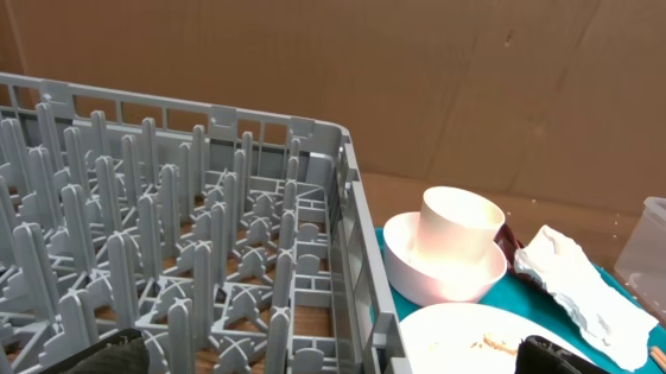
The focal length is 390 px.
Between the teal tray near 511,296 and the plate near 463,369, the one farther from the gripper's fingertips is the teal tray.
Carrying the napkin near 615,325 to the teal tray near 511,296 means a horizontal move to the left in the frame.
